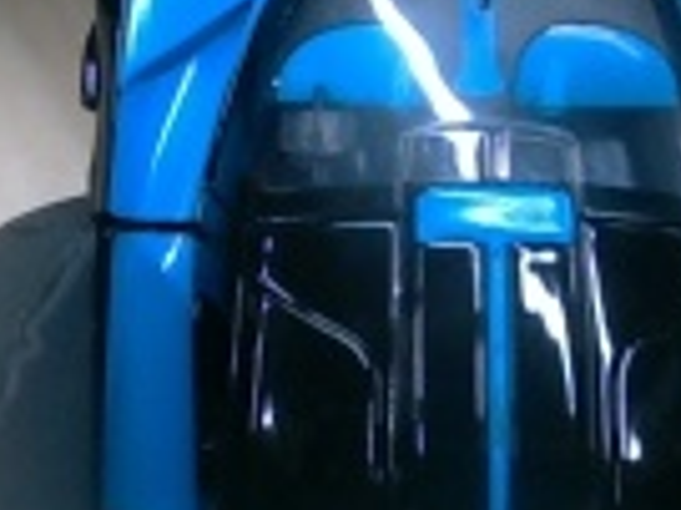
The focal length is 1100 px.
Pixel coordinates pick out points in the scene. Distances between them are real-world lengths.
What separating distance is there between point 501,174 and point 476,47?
0.034 ft

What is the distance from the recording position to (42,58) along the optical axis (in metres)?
0.156

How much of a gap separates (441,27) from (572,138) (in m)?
0.013

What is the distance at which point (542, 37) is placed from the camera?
0.261 feet

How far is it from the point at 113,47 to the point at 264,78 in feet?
0.040

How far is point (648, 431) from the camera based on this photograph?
0.246ft

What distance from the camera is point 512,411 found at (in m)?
0.073

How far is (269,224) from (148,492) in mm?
21

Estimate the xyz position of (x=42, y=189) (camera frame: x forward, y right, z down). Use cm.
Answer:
(15.0, -4.0, -0.9)

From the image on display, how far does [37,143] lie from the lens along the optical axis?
15.2 cm

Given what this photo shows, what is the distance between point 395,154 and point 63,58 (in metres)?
0.092

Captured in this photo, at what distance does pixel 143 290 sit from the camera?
8.0 centimetres

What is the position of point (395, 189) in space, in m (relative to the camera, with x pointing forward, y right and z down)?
(0.076, 0.004, -0.005)

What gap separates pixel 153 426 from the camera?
80mm

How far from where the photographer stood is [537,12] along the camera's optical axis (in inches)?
3.15

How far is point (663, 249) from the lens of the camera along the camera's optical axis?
0.076m

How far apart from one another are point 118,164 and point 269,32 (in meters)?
0.015

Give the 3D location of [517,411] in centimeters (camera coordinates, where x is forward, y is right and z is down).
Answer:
(7.3, 1.2, 1.0)
